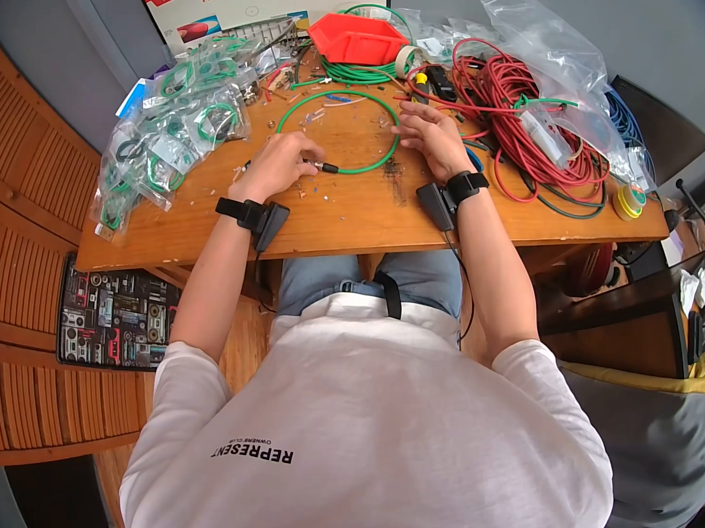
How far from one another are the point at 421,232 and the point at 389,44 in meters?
0.41

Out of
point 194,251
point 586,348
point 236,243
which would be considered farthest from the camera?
point 586,348

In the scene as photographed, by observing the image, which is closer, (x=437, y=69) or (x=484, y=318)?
(x=484, y=318)

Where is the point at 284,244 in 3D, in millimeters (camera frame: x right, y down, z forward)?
(-101, -29, 428)

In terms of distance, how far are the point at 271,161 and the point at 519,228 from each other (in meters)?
0.38

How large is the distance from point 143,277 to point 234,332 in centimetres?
49.8

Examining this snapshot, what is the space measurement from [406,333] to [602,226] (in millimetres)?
438

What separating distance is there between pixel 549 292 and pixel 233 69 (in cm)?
140.5

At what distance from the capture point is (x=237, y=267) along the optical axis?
0.36m

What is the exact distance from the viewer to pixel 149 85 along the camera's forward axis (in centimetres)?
40.4

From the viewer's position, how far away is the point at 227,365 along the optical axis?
115.3cm

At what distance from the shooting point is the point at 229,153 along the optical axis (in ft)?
1.60

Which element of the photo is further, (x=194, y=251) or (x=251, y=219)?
(x=194, y=251)

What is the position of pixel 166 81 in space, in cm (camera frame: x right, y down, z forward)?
(-38.3, -37.5, 42.4)

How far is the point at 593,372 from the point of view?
0.54 meters

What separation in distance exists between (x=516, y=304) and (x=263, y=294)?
1015 millimetres

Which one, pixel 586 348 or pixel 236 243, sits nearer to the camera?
pixel 236 243

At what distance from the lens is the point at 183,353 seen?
29.2 centimetres

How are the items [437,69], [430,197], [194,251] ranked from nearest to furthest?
[430,197], [194,251], [437,69]

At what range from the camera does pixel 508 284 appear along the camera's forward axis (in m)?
0.34

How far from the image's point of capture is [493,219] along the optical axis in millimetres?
353

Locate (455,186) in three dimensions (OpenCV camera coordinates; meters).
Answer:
(0.139, -0.105, 0.372)

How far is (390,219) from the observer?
1.400 ft
